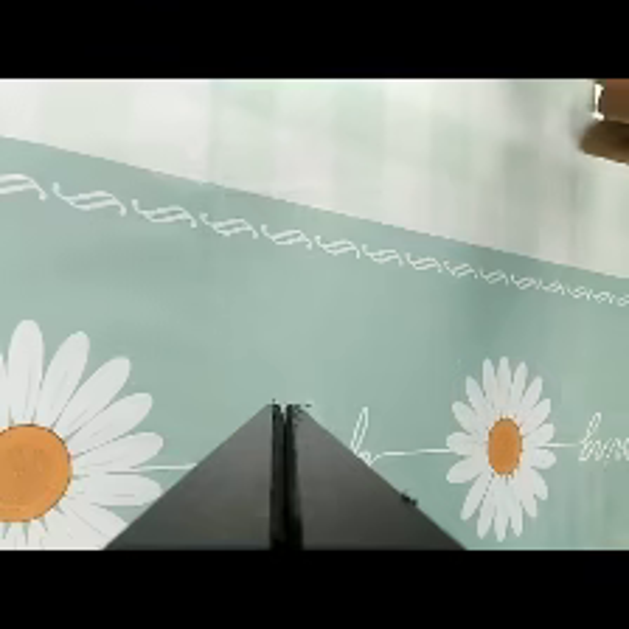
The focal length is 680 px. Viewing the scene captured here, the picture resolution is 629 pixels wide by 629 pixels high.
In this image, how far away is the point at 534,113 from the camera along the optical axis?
48.5 centimetres

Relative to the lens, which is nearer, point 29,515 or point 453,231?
point 29,515

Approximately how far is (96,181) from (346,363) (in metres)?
0.162

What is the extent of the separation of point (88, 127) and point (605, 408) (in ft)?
1.446

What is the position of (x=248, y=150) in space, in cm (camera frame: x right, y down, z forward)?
(-2.2, -8.7, 33.5)

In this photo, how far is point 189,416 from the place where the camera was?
31.0 centimetres

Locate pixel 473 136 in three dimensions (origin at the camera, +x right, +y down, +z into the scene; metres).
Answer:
(0.118, -0.124, 0.442)

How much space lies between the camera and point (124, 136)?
0.971ft

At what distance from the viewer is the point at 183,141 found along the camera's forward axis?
0.313 m

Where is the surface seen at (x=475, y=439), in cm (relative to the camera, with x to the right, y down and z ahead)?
(11.8, 7.4, 43.5)

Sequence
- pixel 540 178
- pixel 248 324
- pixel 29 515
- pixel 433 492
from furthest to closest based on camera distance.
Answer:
pixel 540 178 → pixel 433 492 → pixel 248 324 → pixel 29 515

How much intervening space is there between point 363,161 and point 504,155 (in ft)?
0.438

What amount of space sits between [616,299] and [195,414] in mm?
391

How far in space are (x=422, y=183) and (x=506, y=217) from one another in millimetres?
85

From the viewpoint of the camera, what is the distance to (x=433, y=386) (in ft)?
1.350

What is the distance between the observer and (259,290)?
0.337m

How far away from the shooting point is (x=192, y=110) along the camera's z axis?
316 millimetres

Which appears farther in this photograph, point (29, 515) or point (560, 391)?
point (560, 391)

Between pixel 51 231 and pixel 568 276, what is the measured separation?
382 millimetres

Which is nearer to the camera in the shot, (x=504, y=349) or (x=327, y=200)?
(x=327, y=200)

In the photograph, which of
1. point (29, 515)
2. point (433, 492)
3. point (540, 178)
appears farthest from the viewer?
point (540, 178)

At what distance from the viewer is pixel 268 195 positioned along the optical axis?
1.122ft

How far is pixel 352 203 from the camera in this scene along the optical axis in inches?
14.83
